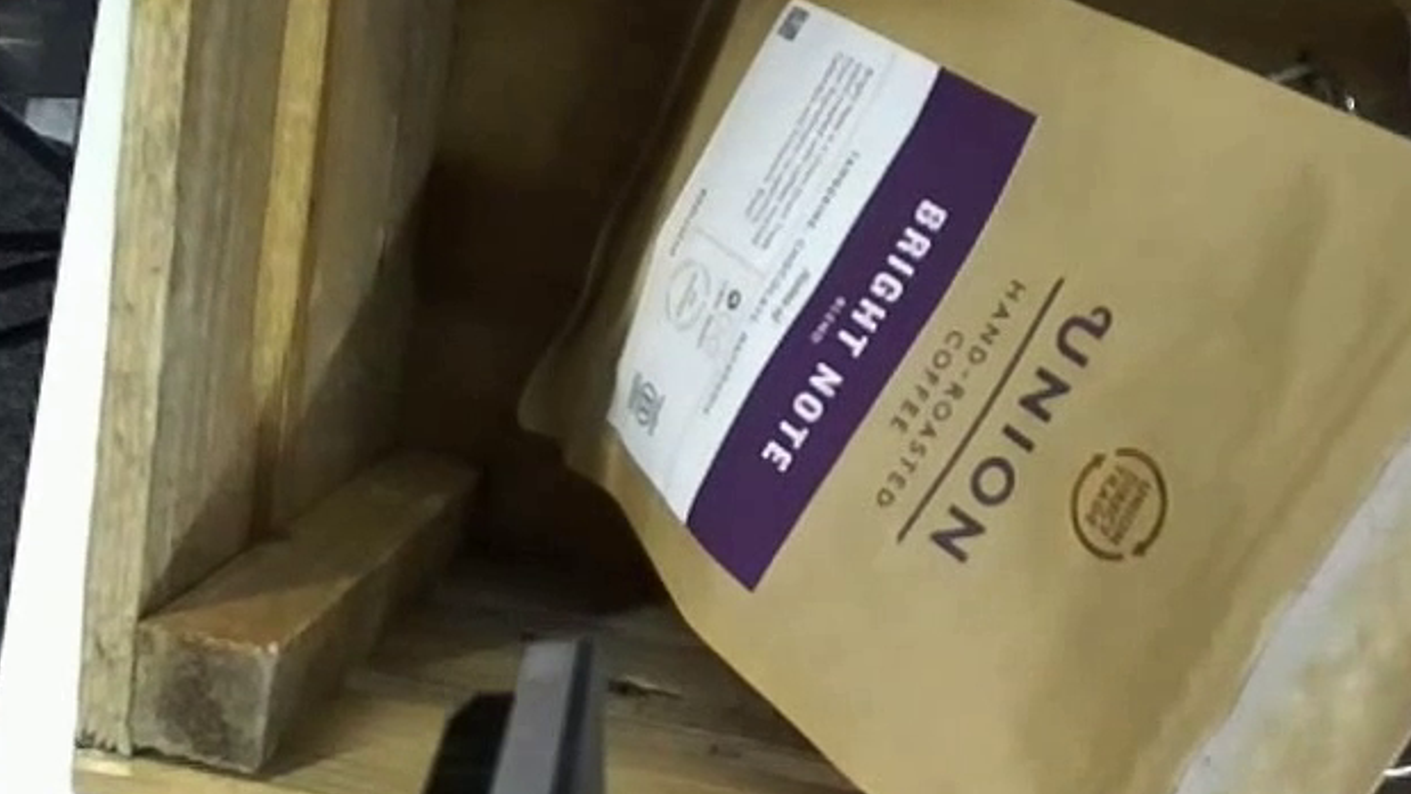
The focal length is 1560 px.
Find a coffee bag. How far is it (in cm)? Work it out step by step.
Pixel: (1170, 343)
Opposite edges: (805, 738), (1271, 84)
Span in pixels = √((1271 − 805)² + (738 − 84)²) = 803 px
True span ≈ 12.7 cm
Distance from the camera = focal length × true span ÷ span in pixels = 1560 × 12.7 ÷ 803 = 24.7 cm
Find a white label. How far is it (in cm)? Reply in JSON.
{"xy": [771, 227], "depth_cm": 28.9}
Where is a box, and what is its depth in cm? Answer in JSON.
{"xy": [178, 181], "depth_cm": 23.3}
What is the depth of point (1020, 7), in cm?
26.0
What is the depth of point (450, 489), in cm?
35.3
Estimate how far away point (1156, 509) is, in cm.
22.9
